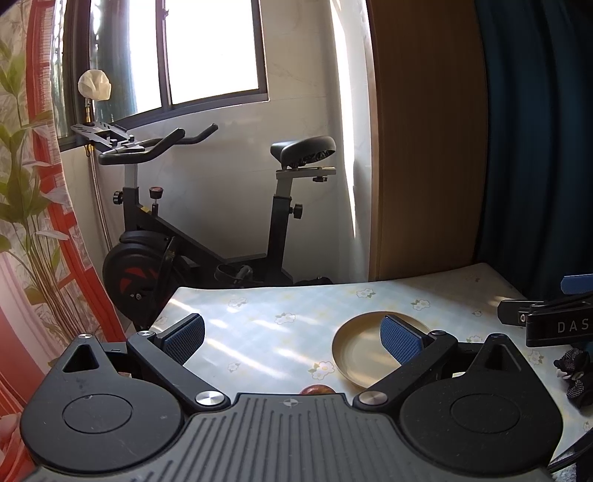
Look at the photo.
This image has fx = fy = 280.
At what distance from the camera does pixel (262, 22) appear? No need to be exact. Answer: 88 centimeters
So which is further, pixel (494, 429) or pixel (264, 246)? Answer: Pixel (264, 246)
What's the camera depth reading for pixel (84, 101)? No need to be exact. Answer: 99 centimeters
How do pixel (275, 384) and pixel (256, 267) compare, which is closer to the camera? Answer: Pixel (275, 384)
